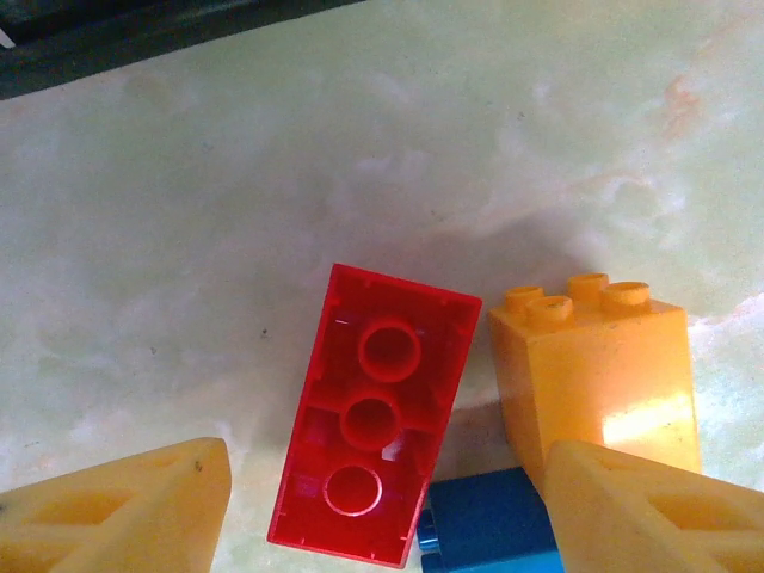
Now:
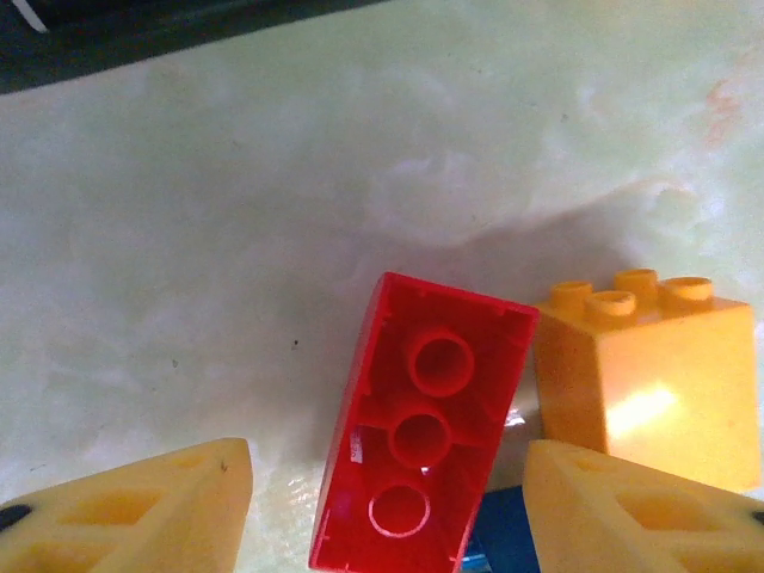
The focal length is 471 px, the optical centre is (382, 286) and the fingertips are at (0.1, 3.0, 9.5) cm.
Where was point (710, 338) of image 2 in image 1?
[645, 341]
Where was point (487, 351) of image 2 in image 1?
[434, 340]
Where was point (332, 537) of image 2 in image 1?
[288, 513]
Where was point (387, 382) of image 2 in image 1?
[338, 368]
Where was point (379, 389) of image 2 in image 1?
[330, 374]
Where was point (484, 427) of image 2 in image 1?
[433, 413]
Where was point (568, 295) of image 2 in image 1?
[519, 300]
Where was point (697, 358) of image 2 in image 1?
[632, 359]
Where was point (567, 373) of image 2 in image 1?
[513, 372]
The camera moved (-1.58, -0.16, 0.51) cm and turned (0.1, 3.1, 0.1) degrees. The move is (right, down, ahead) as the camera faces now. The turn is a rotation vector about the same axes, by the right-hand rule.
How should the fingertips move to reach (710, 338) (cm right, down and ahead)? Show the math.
Match in image 1: (645, 341)
Lens distortion: small
With the camera's turn undone = (645, 341) rotated by (-0.1, -3.1, -0.1) degrees = (613, 340)
Parallax in x = 613 - 710 = -97 px
Pixels from centre = 613 - 382 = 231 px
Depth = (focal length * move right - pixels from centre * move ahead) / parallax = (471 * (-1.58) - 231 * 0.51) / (-97) = (-744.18 - 117.81) / (-97) = -861.99 / (-97) = 8.9 cm
Right of the camera = (x - centre x) * depth / focal length = (710 - 382) * 8.9 / 471 = 6.2 cm
Down from the camera = (y - centre y) * depth / focal length = (338 - 286) * 8.9 / 471 = 1.0 cm
From the fingertips = (right, down, depth) - fingertips = (6.2, 1.0, 8.9) - (0.1, 3.0, 9.5) = (6.1, -2.0, -0.6) cm
Between the fingers? no
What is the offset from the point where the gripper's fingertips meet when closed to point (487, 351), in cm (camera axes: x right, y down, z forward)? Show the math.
Match in image 1: (434, 340)
Lens distortion: small
With the camera's turn undone = (434, 340) rotated by (-0.1, -3.1, -0.1) degrees = (408, 341)
Parallax in x = 408 - 487 = -79 px
Pixels from centre = 408 - 382 = 26 px
Depth = (focal length * move right - pixels from centre * move ahead) / parallax = (471 * (-1.58) - 26 * 0.51) / (-79) = (-744.18 - 13.26) / (-79) = -757.44 / (-79) = 9.6 cm
Right of the camera = (x - centre x) * depth / focal length = (487 - 382) * 9.6 / 471 = 2.1 cm
Down from the camera = (y - centre y) * depth / focal length = (351 - 286) * 9.6 / 471 = 1.3 cm
From the fingertips = (right, down, depth) - fingertips = (2.1, 1.3, 9.6) - (0.1, 3.0, 9.5) = (2.0, -1.7, 0.1) cm
Between the fingers? maybe
